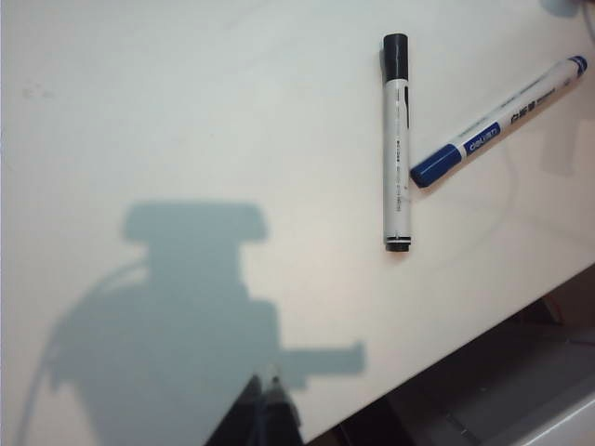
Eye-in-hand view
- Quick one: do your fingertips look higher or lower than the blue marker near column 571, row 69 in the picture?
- Lower.
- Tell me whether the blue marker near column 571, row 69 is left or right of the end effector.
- Right.
